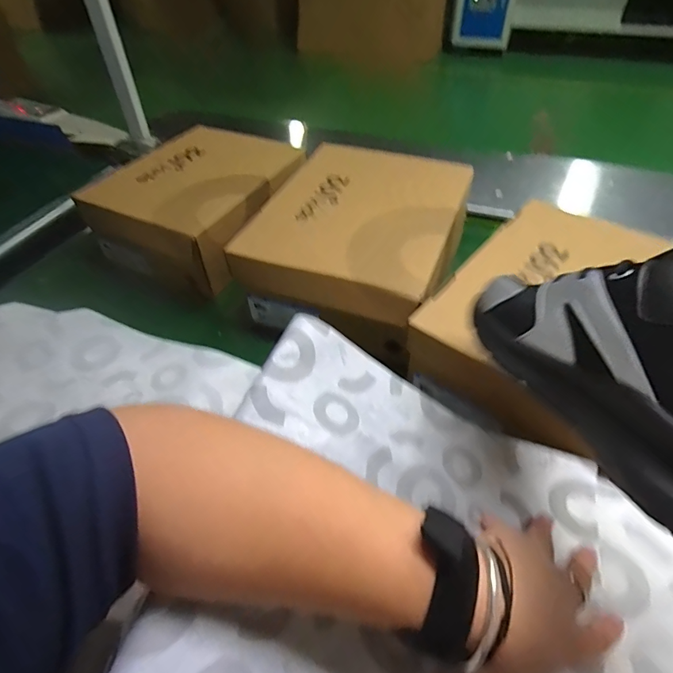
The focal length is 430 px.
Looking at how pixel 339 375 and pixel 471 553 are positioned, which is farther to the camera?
pixel 339 375

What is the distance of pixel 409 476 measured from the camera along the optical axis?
0.317m

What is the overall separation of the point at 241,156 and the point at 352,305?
1.258 ft

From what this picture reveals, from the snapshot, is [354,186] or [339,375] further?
[354,186]

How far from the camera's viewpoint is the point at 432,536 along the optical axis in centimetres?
20.5

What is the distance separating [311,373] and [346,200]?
338 millimetres

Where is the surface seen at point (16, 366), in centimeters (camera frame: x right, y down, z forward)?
(-30.3, 2.9, 40.9)

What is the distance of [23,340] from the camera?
418 millimetres

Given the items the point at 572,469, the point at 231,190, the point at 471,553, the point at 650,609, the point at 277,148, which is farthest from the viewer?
the point at 277,148

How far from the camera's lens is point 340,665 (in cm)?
23.5

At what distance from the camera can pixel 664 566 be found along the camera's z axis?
301mm

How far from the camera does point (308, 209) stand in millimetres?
570

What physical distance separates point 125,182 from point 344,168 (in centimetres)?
32.5

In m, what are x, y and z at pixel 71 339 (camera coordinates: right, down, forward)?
(-0.262, 0.003, 0.427)

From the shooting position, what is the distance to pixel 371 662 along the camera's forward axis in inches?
9.60

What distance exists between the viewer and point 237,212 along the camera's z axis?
1.987 ft

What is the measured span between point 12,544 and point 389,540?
15.1cm

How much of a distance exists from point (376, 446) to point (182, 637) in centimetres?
16.0

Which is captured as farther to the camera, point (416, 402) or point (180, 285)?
point (180, 285)

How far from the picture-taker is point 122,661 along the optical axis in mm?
188

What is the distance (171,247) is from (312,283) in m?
0.222

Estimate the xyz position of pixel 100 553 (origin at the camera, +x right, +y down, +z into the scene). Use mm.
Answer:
(-97, 89, 177)

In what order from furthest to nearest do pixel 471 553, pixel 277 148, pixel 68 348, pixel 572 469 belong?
1. pixel 277 148
2. pixel 68 348
3. pixel 572 469
4. pixel 471 553
